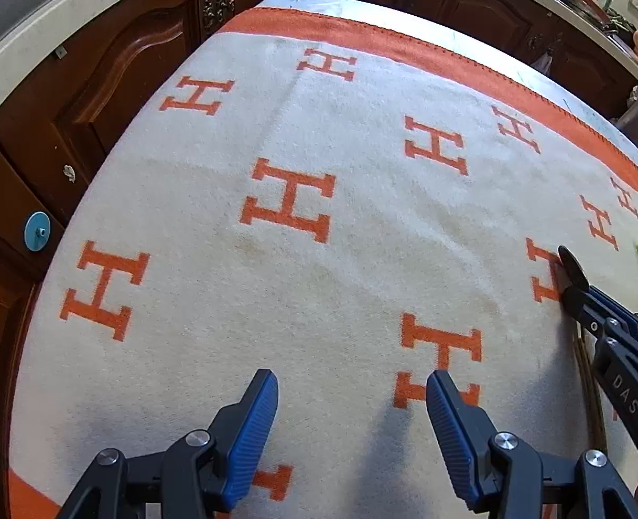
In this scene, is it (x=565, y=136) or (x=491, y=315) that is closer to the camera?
(x=491, y=315)

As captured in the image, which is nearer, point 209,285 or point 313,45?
point 209,285

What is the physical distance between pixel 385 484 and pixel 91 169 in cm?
38.7

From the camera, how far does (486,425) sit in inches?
3.00

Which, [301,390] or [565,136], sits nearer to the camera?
[301,390]

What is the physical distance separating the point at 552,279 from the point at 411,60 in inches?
9.16

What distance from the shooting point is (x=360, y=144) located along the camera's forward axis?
0.19 m

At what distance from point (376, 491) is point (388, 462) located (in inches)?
0.58

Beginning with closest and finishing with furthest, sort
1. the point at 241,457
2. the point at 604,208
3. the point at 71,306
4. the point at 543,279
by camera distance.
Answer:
the point at 241,457 < the point at 71,306 < the point at 543,279 < the point at 604,208

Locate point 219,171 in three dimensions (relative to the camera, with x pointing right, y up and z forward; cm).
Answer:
(-5.7, 5.1, 17.4)

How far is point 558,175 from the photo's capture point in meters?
0.22

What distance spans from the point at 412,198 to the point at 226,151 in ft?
0.37

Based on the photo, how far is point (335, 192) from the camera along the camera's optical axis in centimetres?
17.5

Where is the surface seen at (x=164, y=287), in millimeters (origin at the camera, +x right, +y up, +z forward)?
(-74, -12, 142)

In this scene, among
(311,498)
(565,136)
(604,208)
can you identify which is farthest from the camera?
(565,136)

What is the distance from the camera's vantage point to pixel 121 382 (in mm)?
120

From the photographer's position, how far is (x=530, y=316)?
15.7 centimetres

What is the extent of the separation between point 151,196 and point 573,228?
0.30 metres

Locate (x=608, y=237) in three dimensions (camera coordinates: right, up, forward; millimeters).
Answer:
(257, 29, 202)

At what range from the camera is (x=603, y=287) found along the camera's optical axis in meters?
0.18

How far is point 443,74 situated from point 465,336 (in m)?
0.25

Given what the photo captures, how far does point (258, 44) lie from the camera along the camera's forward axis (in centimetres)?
24.3

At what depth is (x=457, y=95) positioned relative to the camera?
0.24m
